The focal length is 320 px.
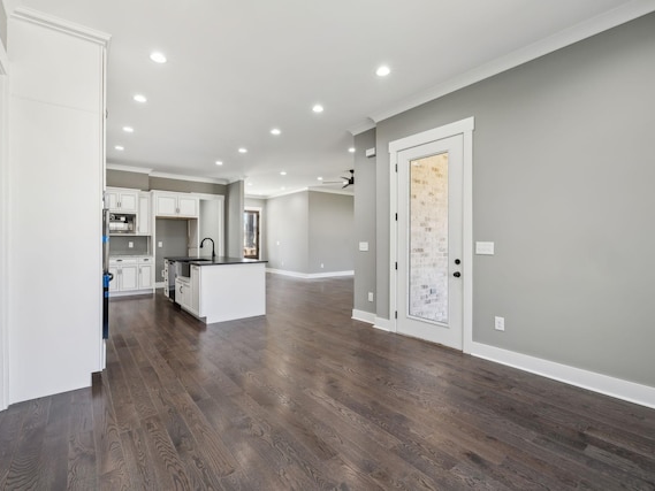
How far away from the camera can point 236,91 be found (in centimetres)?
374

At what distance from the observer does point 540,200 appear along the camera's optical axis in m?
3.02

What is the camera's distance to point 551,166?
295 centimetres

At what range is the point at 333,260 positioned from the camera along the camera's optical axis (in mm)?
10807

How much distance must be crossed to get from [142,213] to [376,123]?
18.8ft

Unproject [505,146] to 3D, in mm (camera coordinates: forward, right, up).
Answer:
(3232, 1752, 976)

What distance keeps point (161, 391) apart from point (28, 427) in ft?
2.63

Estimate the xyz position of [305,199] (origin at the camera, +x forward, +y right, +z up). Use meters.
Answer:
(10.24, -0.72, 1.48)

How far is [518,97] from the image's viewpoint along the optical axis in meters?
3.15

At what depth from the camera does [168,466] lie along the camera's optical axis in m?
1.68

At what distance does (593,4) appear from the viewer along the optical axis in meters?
2.46

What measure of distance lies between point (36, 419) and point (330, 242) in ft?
29.3

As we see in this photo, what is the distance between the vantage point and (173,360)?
3178 mm

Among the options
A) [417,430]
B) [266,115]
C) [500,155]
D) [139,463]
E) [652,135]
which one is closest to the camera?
[139,463]

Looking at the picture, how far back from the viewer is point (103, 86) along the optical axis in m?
2.65

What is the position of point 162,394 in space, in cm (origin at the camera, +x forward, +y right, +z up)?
(246, -130, -118)

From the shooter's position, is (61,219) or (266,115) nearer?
(61,219)

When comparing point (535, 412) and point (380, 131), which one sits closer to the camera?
point (535, 412)

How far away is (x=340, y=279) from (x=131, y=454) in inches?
323

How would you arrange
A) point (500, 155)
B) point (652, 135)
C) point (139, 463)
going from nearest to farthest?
1. point (139, 463)
2. point (652, 135)
3. point (500, 155)

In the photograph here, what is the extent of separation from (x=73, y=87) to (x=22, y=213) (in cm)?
107

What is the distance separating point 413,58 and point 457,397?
10.0 ft

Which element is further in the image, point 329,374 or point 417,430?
point 329,374
